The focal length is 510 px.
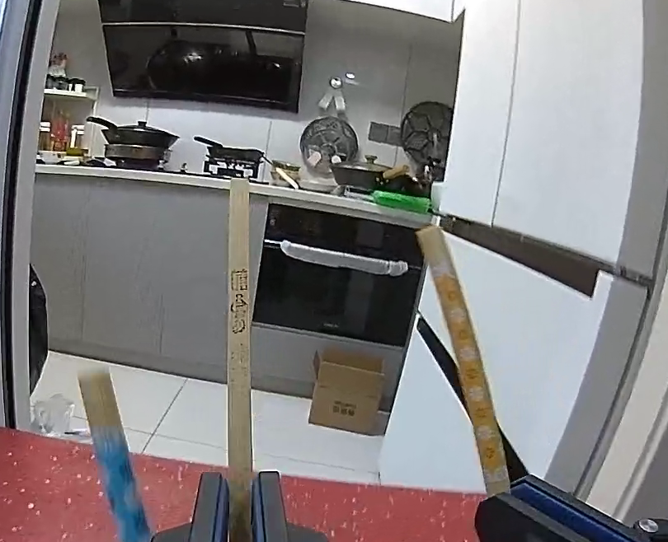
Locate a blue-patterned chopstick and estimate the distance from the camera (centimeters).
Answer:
[117, 476], 9.9 centimeters

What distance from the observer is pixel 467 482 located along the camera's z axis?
0.785 m

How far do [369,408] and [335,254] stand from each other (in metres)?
0.556

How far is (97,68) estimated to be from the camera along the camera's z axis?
2.157 metres

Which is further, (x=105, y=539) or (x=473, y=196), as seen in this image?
(x=473, y=196)

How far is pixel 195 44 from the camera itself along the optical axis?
7.043 ft

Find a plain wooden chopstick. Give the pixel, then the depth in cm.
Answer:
(238, 361), 13.4 cm

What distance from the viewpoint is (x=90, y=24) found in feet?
6.820

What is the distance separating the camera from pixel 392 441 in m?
1.380

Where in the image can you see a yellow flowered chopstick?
(463, 361)

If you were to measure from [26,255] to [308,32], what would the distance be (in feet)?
6.810

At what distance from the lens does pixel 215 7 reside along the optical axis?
1.905 metres

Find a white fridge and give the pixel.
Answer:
[566, 123]

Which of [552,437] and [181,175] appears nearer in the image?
[552,437]

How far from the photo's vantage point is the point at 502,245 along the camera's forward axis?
0.882 metres

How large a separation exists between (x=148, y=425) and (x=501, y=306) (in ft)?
3.959

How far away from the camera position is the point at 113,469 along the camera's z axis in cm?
9.9

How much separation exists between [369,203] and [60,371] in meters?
1.337

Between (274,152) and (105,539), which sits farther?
(274,152)

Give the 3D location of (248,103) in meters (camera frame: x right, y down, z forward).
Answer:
(-0.366, -0.787, 2.258)

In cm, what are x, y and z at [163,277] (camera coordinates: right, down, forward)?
(-64.8, 1.5, 187.8)

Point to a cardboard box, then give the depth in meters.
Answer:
[348,399], 1.748 meters
